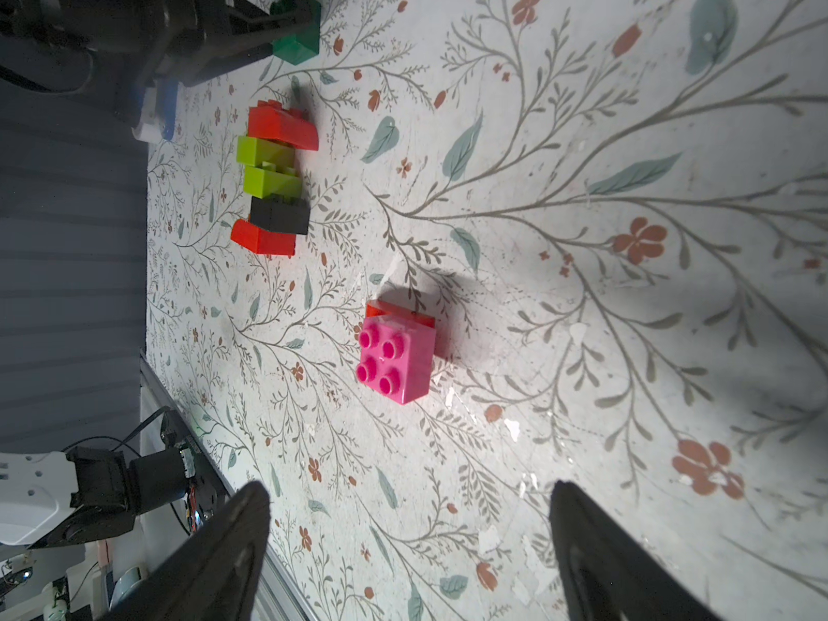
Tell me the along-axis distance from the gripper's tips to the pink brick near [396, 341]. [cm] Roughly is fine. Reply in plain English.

Roughly 7 cm.

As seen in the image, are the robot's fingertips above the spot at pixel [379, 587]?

Yes.

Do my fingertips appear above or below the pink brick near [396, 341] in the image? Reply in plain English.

In the image, the fingertips are below the pink brick near [396, 341].

